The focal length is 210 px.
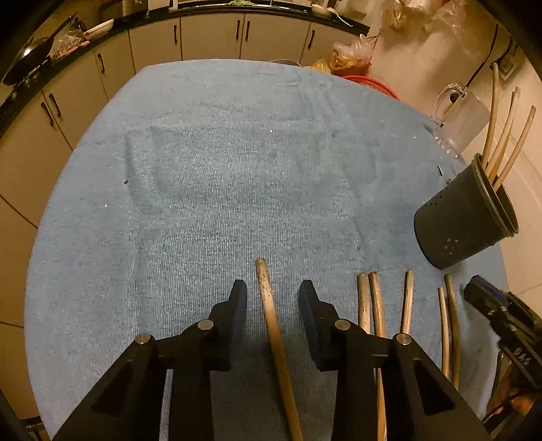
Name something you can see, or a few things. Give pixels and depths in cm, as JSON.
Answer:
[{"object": "blue cloth", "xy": [237, 163], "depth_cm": 16.8}]

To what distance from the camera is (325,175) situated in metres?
0.179

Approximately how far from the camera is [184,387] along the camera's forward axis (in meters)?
0.047

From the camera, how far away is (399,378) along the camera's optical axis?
49 mm

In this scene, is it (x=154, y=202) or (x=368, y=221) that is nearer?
(x=154, y=202)

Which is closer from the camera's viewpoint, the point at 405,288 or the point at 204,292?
the point at 204,292

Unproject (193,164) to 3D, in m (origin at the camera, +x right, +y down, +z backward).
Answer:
(-0.065, -0.058, -0.161)

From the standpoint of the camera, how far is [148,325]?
106mm

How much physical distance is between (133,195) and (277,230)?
119 mm

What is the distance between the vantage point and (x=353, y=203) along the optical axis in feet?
0.564

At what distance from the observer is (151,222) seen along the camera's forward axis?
0.134 m

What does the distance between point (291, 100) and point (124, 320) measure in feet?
0.932

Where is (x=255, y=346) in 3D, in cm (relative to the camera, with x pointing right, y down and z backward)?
(-0.9, 6.9, -11.4)

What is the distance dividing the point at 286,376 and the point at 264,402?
0.077 ft

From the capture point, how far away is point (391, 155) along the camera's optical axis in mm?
218

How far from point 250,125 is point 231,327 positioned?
186 mm

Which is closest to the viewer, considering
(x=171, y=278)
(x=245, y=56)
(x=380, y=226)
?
(x=171, y=278)

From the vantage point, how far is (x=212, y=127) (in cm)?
18.3
